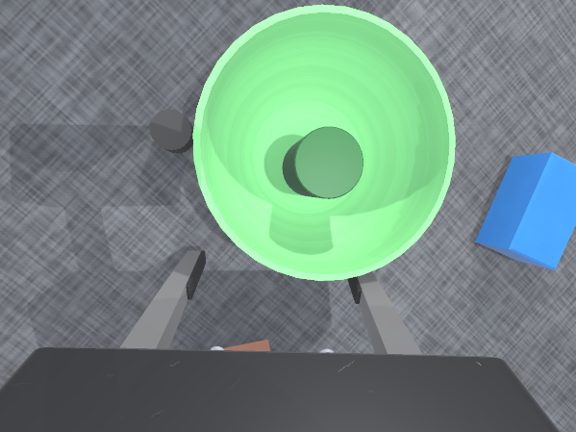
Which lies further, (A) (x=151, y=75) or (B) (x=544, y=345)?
(B) (x=544, y=345)

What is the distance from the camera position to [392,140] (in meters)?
0.169

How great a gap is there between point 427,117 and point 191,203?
13.3cm

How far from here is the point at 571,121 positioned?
20.9cm

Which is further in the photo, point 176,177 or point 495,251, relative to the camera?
point 495,251

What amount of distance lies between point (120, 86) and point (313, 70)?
104mm

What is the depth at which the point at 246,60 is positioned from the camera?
13.5 centimetres

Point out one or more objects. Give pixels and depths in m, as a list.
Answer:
- bowl (304, 94): 0.169 m
- cap (172, 131): 0.152 m
- block (536, 209): 0.179 m
- cylinder (323, 164): 0.140 m

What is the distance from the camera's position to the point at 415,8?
0.183m

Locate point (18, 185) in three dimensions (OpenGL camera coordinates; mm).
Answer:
(-144, 17, -157)

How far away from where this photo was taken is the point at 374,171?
177 mm

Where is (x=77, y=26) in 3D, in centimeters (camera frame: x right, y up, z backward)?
(-11.0, 9.9, -15.4)

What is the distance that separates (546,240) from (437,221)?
59 mm

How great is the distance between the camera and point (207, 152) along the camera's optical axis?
0.442 ft

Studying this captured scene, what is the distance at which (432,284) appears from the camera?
0.666 ft

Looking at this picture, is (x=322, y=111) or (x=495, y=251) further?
(x=495, y=251)

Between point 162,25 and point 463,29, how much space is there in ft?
0.591

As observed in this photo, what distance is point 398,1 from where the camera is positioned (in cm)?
18.1
